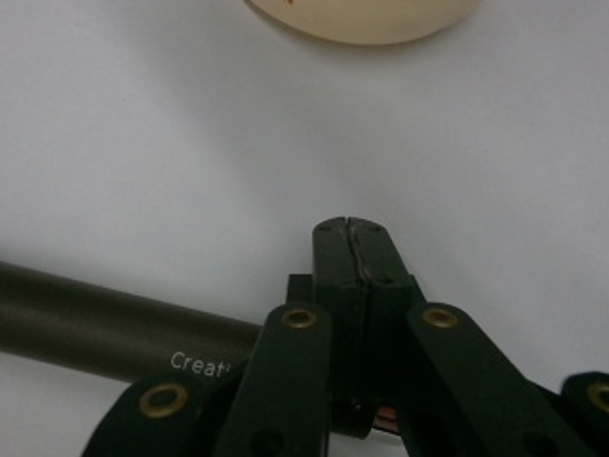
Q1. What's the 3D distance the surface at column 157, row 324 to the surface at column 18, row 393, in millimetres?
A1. 47

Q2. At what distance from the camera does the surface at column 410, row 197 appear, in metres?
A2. 0.124

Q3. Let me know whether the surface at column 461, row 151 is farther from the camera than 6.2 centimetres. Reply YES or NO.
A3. YES

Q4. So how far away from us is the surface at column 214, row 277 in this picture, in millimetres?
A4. 111

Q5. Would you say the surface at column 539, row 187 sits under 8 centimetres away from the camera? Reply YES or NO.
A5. NO

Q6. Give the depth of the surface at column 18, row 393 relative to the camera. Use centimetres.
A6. 9.8

